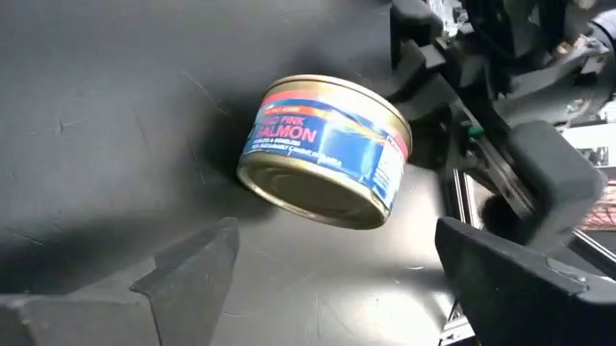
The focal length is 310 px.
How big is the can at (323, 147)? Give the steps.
True size ~ 7.3 cm
Edge pixels: (254, 123), (401, 175)
Size in the image = sqrt((401 - 254)**2 + (175 - 123)**2) = 156 px
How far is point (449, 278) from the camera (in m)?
0.10
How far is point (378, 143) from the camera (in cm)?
13.7
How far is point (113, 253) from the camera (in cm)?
12.5
